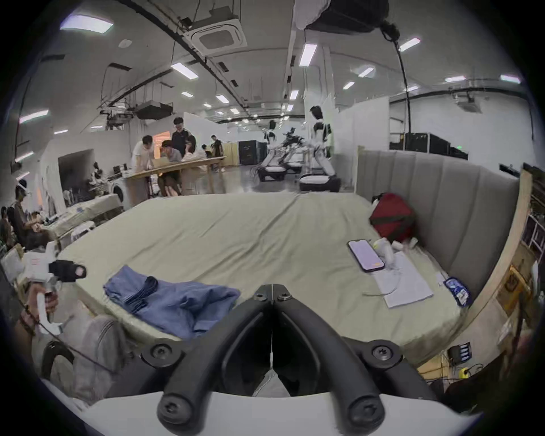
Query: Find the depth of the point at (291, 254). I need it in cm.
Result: Approx. 51.3 centimeters.
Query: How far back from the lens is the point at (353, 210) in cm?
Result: Approx. 83.3 centimeters.
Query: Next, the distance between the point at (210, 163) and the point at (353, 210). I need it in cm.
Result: Approx. 189.1 centimeters.
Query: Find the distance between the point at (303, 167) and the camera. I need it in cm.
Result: Approx. 485.2 centimeters.
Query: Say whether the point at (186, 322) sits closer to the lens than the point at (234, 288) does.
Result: Yes.
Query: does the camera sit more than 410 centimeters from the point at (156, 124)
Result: Yes.
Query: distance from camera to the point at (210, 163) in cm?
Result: Approx. 200.6 centimeters.
